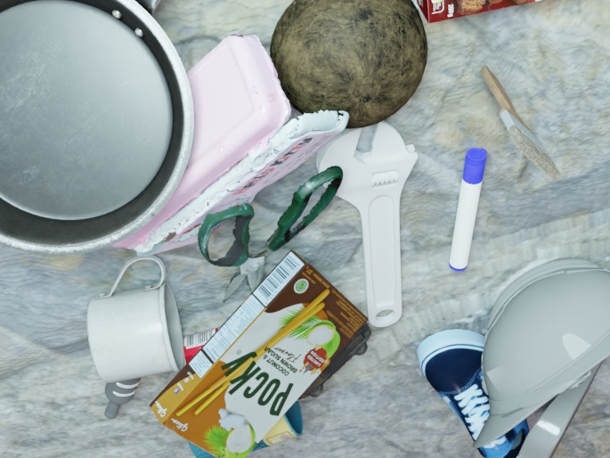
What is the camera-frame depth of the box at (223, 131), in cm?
61.9
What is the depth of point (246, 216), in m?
0.706
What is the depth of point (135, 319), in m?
0.697
